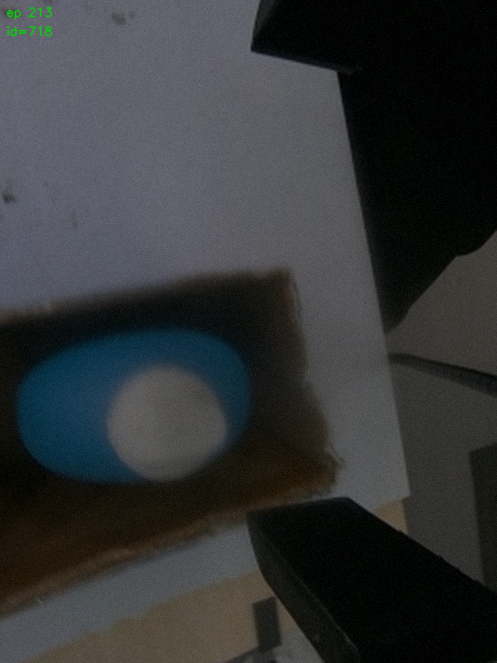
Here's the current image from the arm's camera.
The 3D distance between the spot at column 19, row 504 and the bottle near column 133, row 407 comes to 5.8 inches.
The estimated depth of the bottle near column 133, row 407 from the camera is 5.0 inches.
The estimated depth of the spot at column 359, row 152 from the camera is 19.5 inches.
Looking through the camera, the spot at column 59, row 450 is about 6.0 inches away.
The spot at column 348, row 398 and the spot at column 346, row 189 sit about 6.8 inches from each other.
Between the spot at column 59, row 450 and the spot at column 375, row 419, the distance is 11.5 inches.
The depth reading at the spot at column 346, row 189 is 14.4 inches.
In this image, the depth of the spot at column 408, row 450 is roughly 47.5 inches.
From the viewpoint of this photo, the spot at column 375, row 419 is 15.1 inches away.
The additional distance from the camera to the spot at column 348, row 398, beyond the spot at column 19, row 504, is 5.8 inches.
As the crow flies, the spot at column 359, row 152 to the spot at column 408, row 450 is 36.8 inches.
